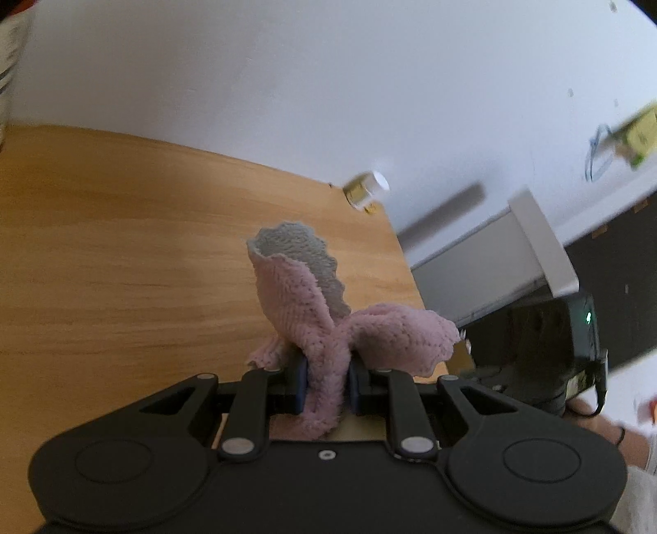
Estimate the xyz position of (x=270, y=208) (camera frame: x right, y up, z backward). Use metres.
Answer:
(-0.080, 0.110, -0.403)

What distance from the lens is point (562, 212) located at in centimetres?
101.4

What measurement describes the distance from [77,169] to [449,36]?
1.503 feet

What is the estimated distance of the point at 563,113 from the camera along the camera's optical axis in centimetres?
43.6

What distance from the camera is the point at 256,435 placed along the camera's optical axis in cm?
6.6

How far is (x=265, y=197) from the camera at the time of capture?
0.40 meters

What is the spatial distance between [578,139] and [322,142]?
2.204 feet

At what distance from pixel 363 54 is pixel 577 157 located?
0.74m

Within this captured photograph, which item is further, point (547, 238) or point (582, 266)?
point (582, 266)

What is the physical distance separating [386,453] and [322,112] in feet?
1.36

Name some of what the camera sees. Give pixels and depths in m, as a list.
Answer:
- wooden table [123,255]: 0.240 m
- white cap [366,190]: 0.528 m
- white wall [329,82]: 0.327 m
- pink cloth [329,329]: 0.129 m

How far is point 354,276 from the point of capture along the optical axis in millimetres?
474

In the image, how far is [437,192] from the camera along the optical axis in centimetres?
64.1

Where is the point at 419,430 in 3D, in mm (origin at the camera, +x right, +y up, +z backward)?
(21, -33, -67)

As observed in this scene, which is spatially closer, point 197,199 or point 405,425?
point 405,425

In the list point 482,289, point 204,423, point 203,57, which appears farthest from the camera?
point 482,289

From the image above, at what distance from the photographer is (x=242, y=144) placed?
1.253ft

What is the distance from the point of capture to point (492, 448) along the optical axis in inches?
2.23
